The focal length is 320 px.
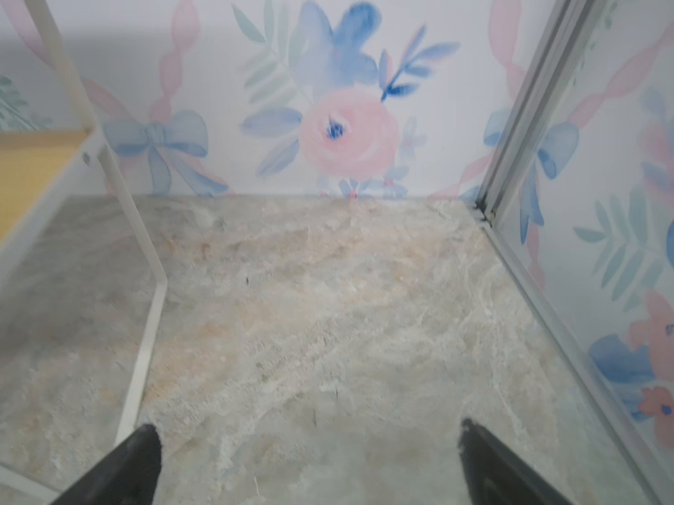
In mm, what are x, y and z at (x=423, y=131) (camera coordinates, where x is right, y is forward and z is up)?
(121, 472, 162)

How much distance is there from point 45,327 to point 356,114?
0.428 m

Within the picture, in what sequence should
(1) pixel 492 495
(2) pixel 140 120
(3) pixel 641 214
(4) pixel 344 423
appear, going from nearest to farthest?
(1) pixel 492 495, (4) pixel 344 423, (3) pixel 641 214, (2) pixel 140 120

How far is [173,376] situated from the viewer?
268 millimetres

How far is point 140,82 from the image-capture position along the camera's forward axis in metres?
0.393

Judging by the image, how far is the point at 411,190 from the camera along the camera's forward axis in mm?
530

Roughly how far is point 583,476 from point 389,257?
0.245 meters

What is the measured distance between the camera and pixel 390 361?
299 millimetres

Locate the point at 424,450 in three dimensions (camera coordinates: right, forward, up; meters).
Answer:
(0.066, 0.247, -0.143)

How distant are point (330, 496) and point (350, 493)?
0.046ft

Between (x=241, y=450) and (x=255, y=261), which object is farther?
(x=255, y=261)

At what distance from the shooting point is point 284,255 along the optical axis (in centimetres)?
38.8

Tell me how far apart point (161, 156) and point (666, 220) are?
1.901ft

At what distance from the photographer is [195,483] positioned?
0.214 metres

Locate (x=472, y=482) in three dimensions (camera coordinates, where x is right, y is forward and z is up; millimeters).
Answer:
(37, 90, -60)

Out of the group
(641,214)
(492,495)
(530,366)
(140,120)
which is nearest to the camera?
(492,495)

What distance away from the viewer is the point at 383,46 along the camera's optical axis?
0.400m

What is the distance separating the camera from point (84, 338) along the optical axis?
284mm

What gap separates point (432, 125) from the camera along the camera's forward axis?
1.533 feet

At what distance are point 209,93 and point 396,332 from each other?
36.5cm

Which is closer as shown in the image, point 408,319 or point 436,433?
point 436,433

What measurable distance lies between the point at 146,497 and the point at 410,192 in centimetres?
50.5

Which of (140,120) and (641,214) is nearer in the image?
(641,214)
